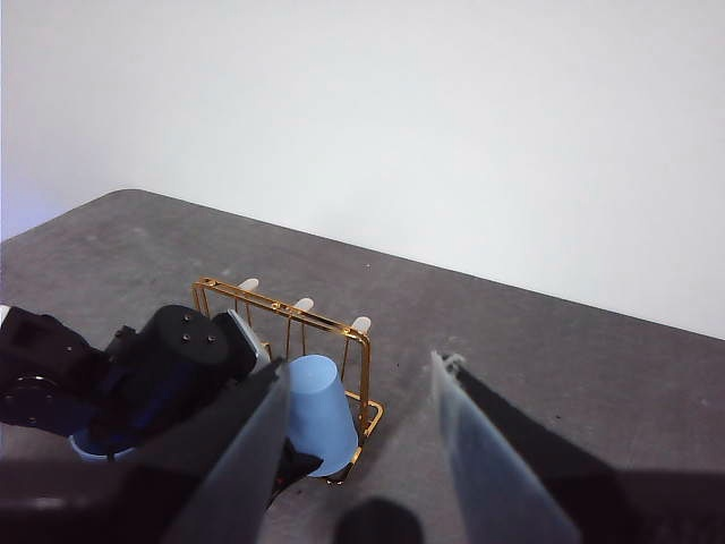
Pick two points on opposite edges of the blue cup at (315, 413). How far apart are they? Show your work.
Real size: about 13.3 cm
Edge pixels: (298, 358), (335, 473)
Size in the image = sqrt((335 - 298)^2 + (473 - 358)^2) = 121 px
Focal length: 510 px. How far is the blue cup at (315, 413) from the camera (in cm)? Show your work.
Distance from the camera = focal length * real size / size in the image = 510 * 13.3 / 121 = 56.1 cm
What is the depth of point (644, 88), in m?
0.69
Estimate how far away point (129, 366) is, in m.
0.33
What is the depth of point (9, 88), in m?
1.11
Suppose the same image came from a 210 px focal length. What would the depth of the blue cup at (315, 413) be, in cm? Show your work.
Distance from the camera = focal length * real size / size in the image = 210 * 13.3 / 121 = 23.1 cm
